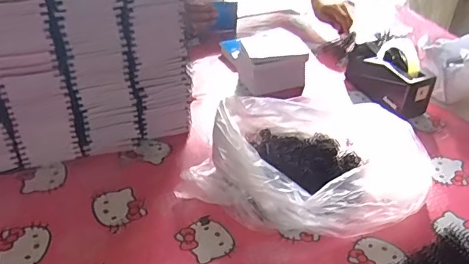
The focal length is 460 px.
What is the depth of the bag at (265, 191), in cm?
76.2
